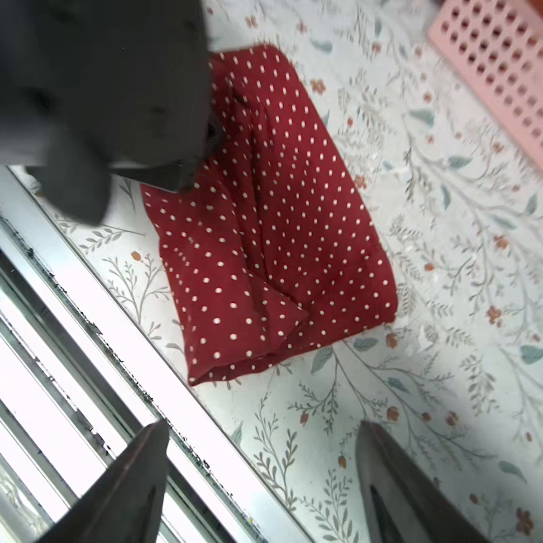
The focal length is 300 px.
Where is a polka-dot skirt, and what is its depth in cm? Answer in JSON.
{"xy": [269, 225], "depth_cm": 27.7}
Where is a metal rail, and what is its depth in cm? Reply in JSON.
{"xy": [60, 292], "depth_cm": 23.7}
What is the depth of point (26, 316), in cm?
22.5
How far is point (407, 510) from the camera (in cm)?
6.4
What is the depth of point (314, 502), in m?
0.24
